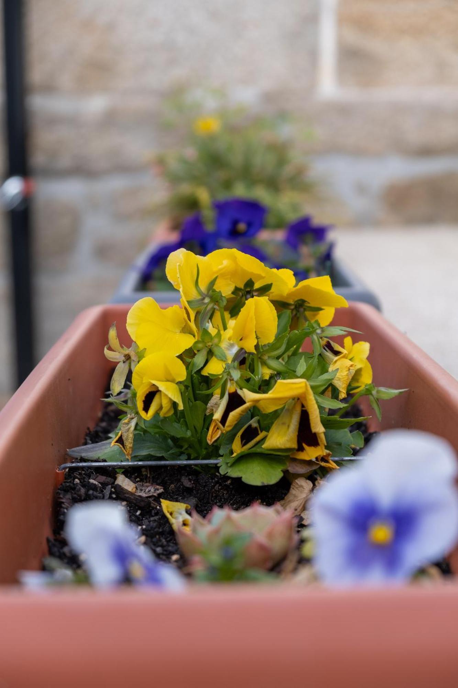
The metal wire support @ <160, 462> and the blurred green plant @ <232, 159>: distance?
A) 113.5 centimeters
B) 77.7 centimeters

B

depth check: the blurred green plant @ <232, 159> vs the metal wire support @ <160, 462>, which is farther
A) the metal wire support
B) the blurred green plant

B

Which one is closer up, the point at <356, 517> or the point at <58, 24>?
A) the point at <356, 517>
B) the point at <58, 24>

A

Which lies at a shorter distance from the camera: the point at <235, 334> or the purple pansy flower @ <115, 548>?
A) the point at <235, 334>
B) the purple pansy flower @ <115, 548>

B

